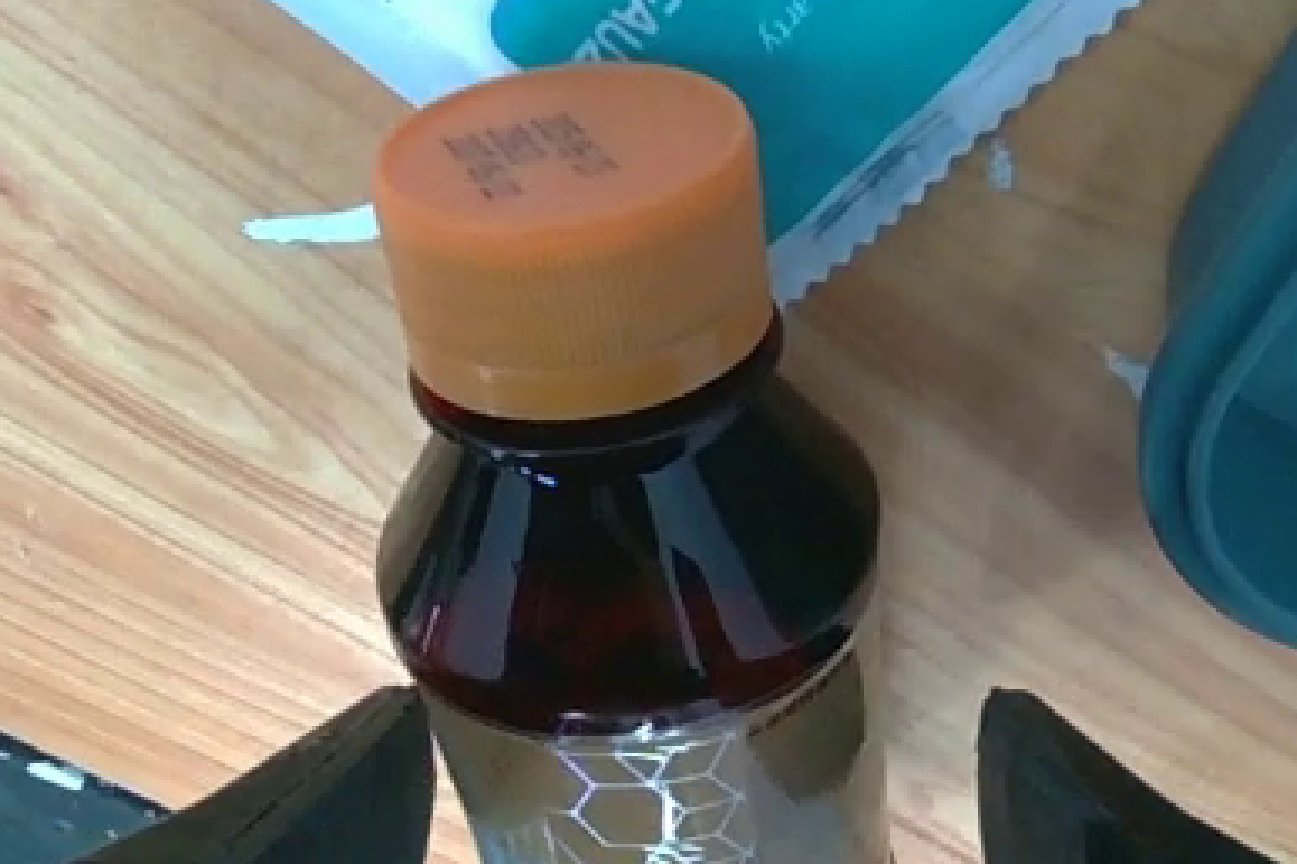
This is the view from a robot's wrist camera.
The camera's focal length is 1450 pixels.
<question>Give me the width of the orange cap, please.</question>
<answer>I'd say 2.6cm.</answer>
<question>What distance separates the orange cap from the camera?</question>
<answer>The depth is 10.1cm.</answer>
